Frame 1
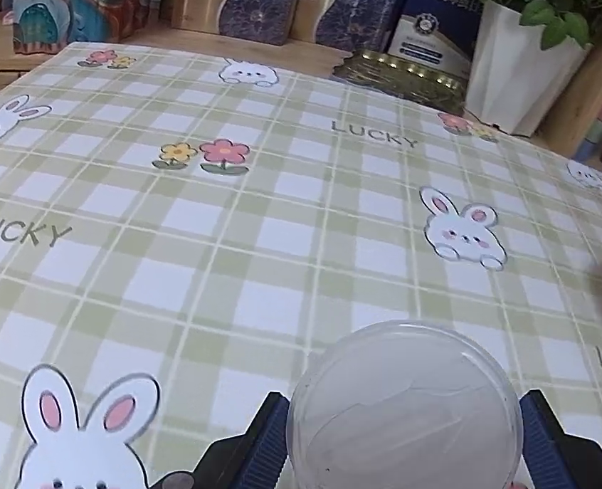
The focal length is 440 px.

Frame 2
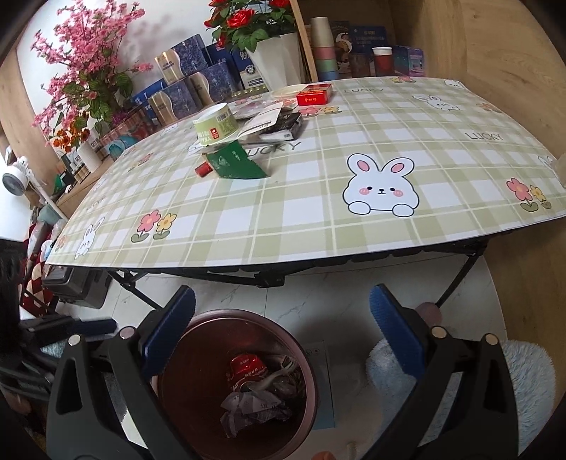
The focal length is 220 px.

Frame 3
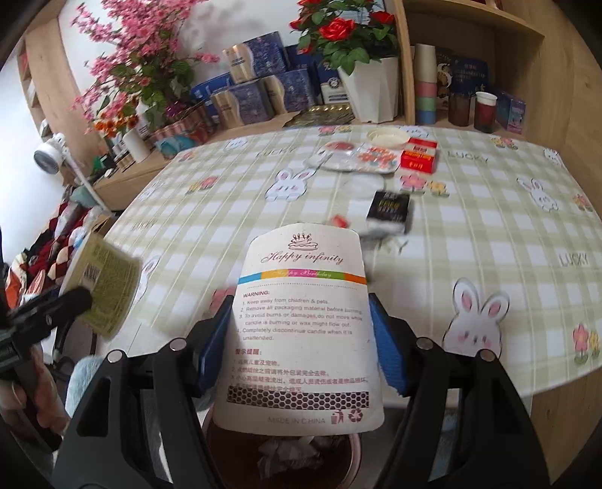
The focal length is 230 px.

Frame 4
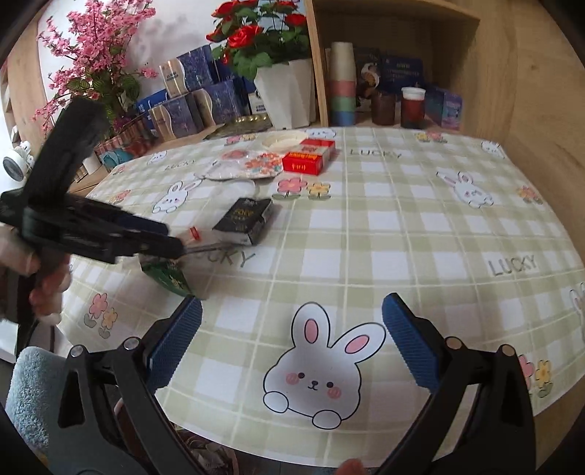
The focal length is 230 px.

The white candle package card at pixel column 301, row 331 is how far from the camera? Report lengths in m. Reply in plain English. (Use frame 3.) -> I'd say 0.092 m.
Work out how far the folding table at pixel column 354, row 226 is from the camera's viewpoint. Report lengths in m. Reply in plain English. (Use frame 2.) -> About 0.165 m from the camera.
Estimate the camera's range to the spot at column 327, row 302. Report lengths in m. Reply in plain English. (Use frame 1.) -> It's about 0.257 m away.
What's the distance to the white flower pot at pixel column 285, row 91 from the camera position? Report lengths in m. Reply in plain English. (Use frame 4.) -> I'd say 0.474 m.
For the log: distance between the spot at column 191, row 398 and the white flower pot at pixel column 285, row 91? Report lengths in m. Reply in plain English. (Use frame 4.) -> About 0.593 m.
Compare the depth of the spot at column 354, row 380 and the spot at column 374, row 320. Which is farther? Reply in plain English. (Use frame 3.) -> My answer is the spot at column 374, row 320.
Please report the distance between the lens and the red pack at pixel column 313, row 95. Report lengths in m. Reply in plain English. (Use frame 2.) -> 0.356 m.
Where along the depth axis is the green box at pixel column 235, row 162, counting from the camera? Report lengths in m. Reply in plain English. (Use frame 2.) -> The camera is 0.225 m from the green box at pixel column 235, row 162.
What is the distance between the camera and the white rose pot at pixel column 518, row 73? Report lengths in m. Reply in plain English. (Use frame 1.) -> Depth: 0.534 m.
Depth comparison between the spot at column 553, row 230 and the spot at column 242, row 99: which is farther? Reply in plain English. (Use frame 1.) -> Farther: the spot at column 242, row 99
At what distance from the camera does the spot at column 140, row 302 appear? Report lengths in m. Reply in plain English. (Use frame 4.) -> Close to 0.200 m.
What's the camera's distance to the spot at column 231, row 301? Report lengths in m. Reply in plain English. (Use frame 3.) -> I'd say 0.111 m.
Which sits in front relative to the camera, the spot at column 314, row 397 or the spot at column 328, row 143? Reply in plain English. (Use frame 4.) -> I'd say the spot at column 314, row 397.
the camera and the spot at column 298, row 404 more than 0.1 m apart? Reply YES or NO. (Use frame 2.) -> YES
